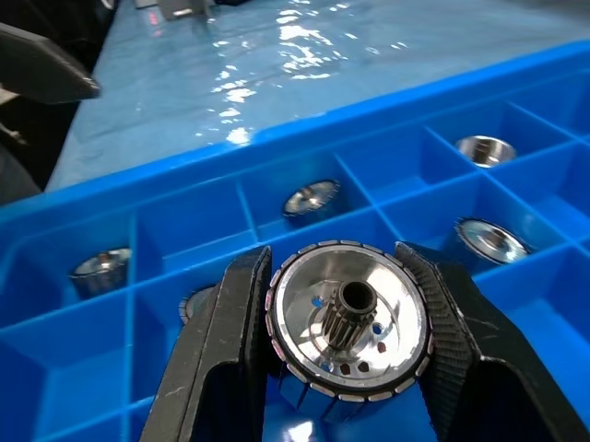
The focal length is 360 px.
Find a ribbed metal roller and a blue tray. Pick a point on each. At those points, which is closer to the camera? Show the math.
Ribbed metal roller: at (348, 326), depth ≈ 7.4 cm
Blue tray: at (85, 363), depth ≈ 15.8 cm
Comparison: 7.4 < 15.8
Closer: ribbed metal roller
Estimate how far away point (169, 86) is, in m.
0.42
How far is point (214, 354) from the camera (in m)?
0.06
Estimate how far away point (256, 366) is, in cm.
7.0
